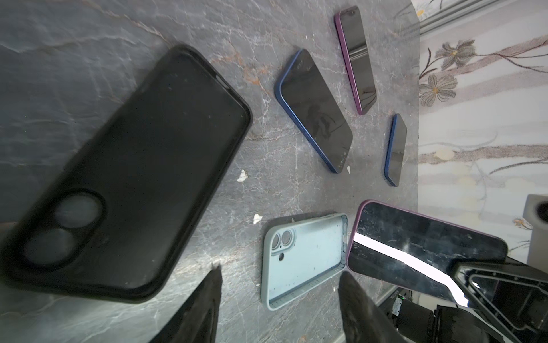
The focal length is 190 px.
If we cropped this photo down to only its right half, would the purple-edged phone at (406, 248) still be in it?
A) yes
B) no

A

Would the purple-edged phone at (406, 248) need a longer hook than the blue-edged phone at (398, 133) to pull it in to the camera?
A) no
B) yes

A

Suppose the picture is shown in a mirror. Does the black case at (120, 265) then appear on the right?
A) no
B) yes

B

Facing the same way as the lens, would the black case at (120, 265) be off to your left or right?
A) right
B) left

B

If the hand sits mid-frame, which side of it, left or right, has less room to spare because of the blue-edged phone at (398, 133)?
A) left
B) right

B

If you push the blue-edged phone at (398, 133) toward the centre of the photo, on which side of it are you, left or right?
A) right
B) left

A

